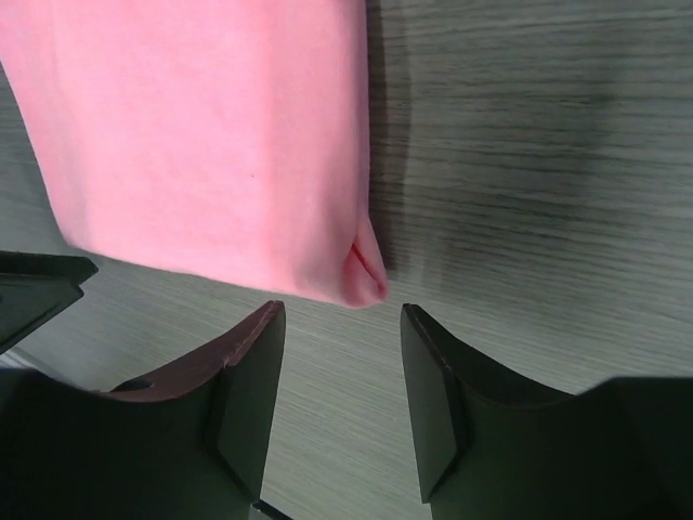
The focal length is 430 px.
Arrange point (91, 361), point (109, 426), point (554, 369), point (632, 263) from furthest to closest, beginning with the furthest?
point (91, 361)
point (554, 369)
point (632, 263)
point (109, 426)

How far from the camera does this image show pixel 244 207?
163 mm

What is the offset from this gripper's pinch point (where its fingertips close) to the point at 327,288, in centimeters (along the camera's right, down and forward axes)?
(-0.5, -0.7, 0.4)

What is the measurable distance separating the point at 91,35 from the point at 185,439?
0.18 meters

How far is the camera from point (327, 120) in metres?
0.13

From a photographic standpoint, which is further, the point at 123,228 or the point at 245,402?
the point at 123,228

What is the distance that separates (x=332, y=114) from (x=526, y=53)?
56mm

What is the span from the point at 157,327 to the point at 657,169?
292 mm

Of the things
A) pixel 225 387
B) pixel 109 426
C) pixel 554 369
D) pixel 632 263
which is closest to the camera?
pixel 109 426

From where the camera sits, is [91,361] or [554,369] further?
[91,361]

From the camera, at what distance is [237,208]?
16.5 cm

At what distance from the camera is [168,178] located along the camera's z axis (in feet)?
0.59

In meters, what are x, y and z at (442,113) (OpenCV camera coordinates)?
(0.029, -0.044, 0.129)

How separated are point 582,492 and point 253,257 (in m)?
0.14

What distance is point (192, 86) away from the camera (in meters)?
0.16

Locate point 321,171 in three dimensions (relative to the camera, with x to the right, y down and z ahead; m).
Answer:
(-0.009, -0.029, 0.139)

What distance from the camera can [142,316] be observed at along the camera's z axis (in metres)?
0.30

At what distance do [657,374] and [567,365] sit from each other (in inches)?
1.01

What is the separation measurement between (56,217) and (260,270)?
0.16 meters

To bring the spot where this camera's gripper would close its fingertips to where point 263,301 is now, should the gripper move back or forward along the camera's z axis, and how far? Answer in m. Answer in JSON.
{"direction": "forward", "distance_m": 0.069}

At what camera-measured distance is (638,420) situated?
0.03m

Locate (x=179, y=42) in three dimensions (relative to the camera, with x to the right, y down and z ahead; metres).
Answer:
(-0.061, -0.078, 0.151)

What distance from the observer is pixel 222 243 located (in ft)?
0.58

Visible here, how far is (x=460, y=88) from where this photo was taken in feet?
0.40

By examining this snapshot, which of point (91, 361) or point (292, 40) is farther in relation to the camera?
point (91, 361)

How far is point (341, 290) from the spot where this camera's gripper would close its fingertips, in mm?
7

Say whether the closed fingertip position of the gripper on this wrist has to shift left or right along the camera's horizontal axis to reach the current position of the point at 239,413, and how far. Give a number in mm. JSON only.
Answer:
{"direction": "left", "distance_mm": 20}
